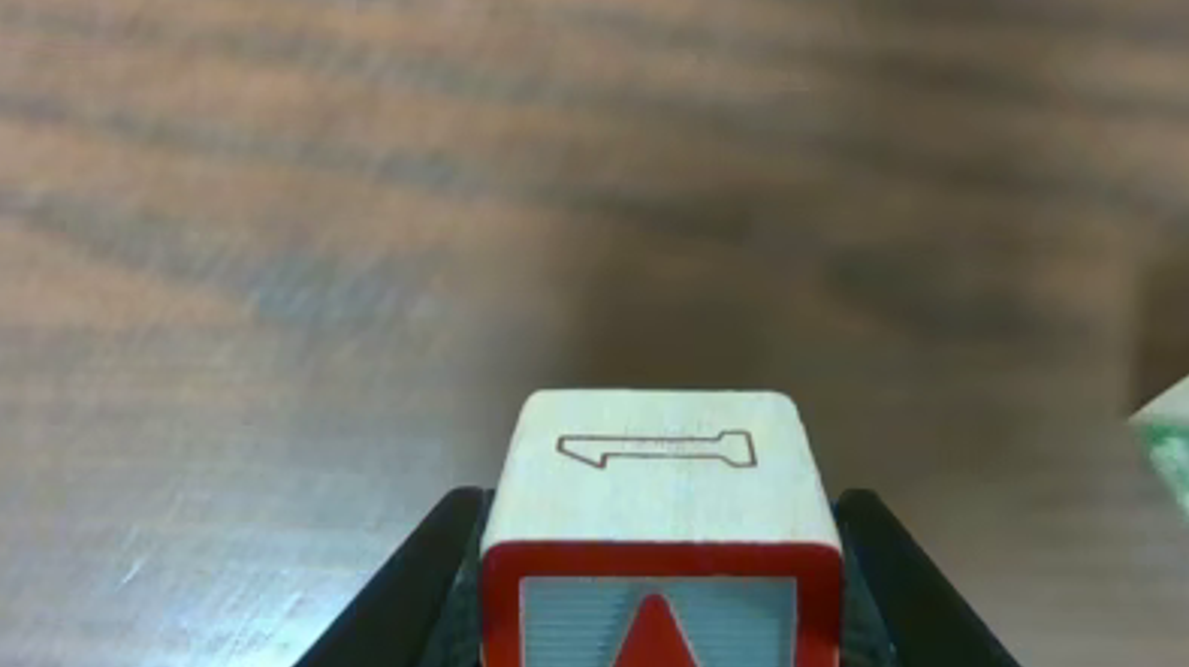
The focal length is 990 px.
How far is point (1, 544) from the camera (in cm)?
13.0
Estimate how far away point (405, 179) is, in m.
0.139
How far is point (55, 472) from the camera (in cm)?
13.2
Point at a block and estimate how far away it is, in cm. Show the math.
Position in the image: (662, 541)
Edge pixels: (481, 564), (840, 564)
Size in pixels = 840 - 481 = 359 px
Actual size ~ 2.9 cm
Depth = focal length * actual size / size in pixels = 990 * 2.9 / 359 = 8.0 cm
